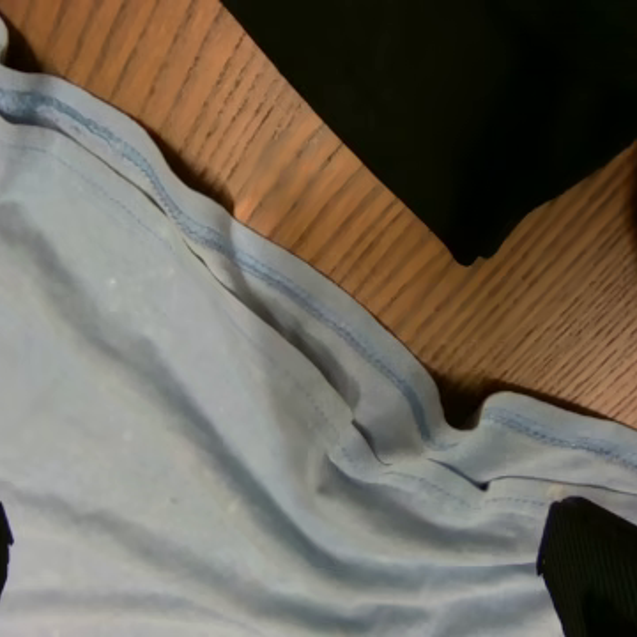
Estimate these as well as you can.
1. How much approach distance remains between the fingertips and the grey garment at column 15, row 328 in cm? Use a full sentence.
In the pointing direction, the distance still to close between the jaws and the grey garment is 14.4 cm.
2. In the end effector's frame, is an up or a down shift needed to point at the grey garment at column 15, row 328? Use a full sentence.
In the tool frame, pointing straight at the grey garment at column 15, row 328 requires the gripper to move down.
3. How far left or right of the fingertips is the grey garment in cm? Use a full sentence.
The left/right displacement of the grey garment relative to the tool tip is 11.0 cm left.
